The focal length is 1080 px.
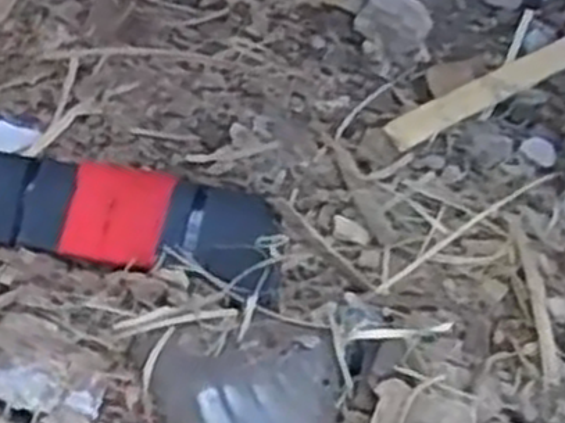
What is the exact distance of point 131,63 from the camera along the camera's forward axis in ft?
2.348

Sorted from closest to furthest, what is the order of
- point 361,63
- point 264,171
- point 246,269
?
point 246,269 < point 264,171 < point 361,63

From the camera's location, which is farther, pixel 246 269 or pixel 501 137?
pixel 501 137

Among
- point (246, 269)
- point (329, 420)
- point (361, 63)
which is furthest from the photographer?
point (361, 63)

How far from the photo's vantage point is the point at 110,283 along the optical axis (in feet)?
1.812

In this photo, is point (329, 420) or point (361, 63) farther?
point (361, 63)

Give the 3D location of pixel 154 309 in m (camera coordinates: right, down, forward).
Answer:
(-0.064, 0.049, 0.536)

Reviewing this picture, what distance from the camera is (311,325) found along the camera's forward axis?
1.705 feet

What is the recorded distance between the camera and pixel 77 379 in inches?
19.06

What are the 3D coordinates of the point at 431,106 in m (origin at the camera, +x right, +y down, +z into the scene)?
(0.096, -0.068, 0.697)

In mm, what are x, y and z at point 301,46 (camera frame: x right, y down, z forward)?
(14, -116, 754)

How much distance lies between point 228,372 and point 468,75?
12.38 inches

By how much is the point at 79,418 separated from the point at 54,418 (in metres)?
0.011

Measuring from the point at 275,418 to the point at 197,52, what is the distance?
328mm

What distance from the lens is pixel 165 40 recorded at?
0.752m

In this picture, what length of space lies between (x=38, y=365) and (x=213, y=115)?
0.246 m

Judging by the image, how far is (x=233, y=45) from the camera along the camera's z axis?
754 millimetres

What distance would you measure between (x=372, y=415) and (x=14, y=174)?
0.776 feet

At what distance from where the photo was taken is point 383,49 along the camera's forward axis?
2.460ft

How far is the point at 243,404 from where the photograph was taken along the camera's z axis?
0.491 m

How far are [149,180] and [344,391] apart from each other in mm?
157

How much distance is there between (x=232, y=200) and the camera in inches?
22.60

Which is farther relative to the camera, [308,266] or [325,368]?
[308,266]
